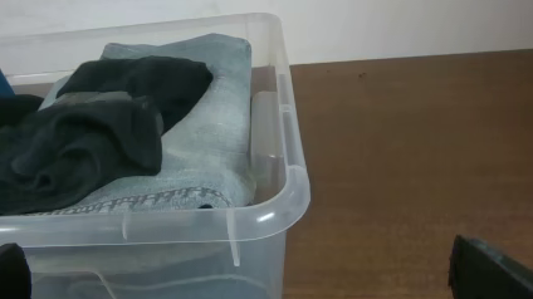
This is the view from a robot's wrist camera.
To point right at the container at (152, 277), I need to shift 1.4 inches to the left and 3.2 inches down.
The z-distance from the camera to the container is 7.8 inches.
